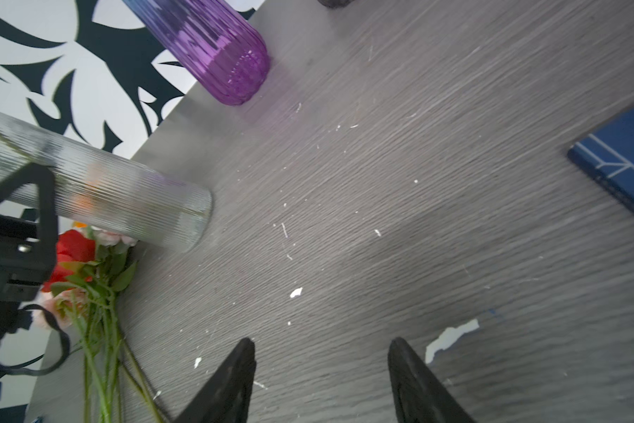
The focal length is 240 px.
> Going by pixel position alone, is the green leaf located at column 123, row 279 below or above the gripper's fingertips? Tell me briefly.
In the image, the green leaf located at column 123, row 279 is above the gripper's fingertips.
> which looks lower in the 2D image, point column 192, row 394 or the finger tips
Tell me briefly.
In the 2D image, point column 192, row 394 appears lower than the finger tips.
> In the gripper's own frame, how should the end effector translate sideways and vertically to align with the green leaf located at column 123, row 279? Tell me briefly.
You'd move 30.6 centimeters to the left and 15.9 centimeters down.
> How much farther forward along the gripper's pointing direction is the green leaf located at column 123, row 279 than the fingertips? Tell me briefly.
Approx. 22.1 centimeters.
